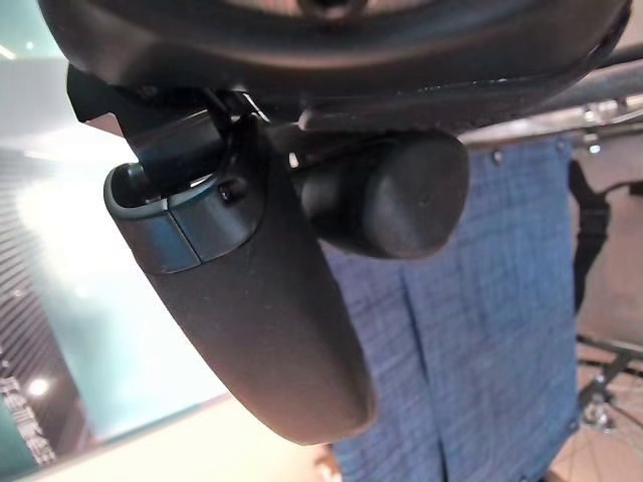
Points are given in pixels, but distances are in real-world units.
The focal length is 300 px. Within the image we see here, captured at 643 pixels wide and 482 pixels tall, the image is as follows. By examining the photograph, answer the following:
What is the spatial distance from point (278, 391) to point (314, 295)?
29mm

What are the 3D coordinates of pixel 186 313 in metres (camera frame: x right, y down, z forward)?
(-0.030, 0.014, 0.068)

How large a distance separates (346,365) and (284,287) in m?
0.03

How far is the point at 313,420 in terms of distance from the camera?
85mm

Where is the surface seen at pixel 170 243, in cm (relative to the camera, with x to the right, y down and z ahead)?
(-3.0, -0.1, 6.0)

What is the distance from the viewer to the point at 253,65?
0.148 ft

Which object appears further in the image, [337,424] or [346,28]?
[337,424]

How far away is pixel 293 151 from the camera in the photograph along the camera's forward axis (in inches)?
3.95

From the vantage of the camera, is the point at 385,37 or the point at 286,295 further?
the point at 286,295

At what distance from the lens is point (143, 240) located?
0.06 meters

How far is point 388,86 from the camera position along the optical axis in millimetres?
51

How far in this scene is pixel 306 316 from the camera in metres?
0.07

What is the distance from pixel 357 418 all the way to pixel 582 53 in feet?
0.31

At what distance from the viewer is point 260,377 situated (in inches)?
3.08

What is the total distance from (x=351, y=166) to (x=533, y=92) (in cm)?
4.2

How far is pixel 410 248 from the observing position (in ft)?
0.28

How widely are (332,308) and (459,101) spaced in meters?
0.05

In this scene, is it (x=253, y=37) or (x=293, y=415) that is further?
(x=293, y=415)

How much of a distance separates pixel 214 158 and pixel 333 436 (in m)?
0.08

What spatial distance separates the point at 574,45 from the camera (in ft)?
0.16

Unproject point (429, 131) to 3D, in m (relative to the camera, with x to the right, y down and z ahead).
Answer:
(0.028, -0.031, 0.079)
